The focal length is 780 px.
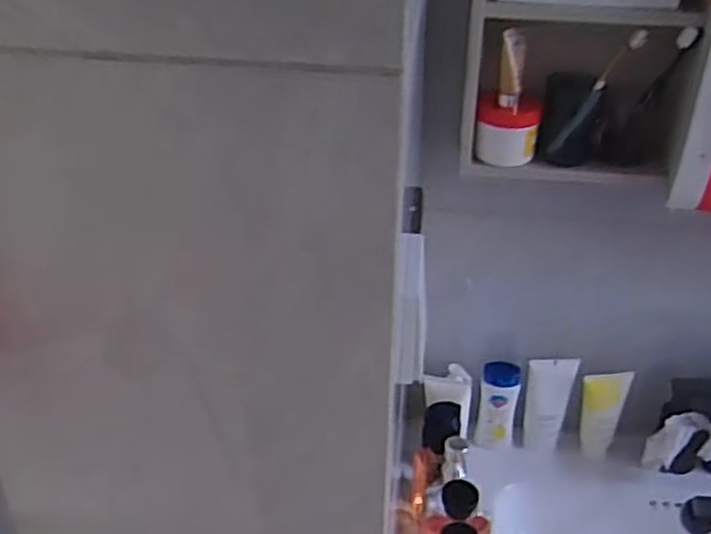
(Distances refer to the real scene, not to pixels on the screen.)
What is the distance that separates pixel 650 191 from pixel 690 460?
0.426 meters

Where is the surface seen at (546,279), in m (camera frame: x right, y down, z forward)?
(0.317, 0.021, 1.284)

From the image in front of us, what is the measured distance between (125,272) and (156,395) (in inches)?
3.59

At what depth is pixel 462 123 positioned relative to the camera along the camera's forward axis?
3.200ft

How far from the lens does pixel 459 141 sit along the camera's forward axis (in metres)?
1.000

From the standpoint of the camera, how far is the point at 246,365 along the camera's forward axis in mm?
440

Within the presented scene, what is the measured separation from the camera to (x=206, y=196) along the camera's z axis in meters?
0.390

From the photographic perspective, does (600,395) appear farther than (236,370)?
Yes

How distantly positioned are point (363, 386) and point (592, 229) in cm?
85.1

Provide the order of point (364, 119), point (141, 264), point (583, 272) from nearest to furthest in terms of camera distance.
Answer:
point (364, 119) < point (141, 264) < point (583, 272)

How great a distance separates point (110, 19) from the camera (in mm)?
356

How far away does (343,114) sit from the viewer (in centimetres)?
35.8

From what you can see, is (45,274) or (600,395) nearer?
(45,274)

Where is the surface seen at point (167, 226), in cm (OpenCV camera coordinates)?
(-9.6, -2.1, 40.3)

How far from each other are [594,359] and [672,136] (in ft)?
1.608

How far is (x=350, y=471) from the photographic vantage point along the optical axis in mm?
482

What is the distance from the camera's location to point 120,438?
0.506 meters

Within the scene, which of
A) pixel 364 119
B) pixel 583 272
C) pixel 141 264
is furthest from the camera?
pixel 583 272

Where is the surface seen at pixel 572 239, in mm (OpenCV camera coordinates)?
(344, -44, 1225)

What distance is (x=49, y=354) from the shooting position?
0.467 meters

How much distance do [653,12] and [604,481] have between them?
0.778 m

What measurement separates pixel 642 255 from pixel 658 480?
1.224 ft

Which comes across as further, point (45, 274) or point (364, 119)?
point (45, 274)
